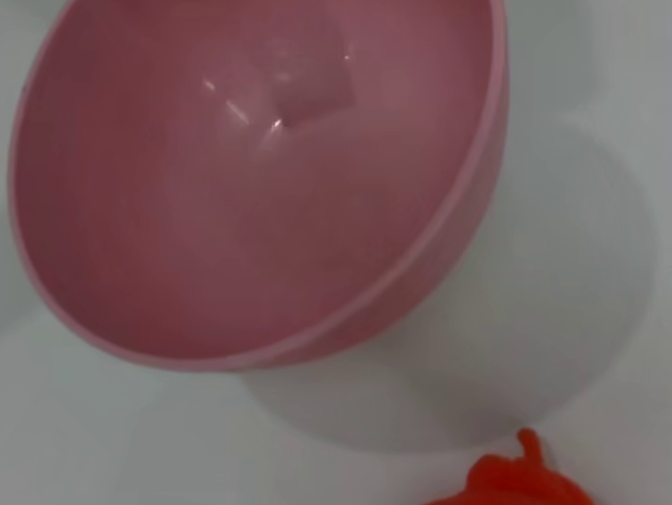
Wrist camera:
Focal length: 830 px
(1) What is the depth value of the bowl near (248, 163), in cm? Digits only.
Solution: 30.2
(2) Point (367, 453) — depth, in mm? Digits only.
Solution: 264
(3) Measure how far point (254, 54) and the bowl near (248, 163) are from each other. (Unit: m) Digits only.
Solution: 0.039
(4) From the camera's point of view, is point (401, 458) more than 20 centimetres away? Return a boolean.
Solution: True
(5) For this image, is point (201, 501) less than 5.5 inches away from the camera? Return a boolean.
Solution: False
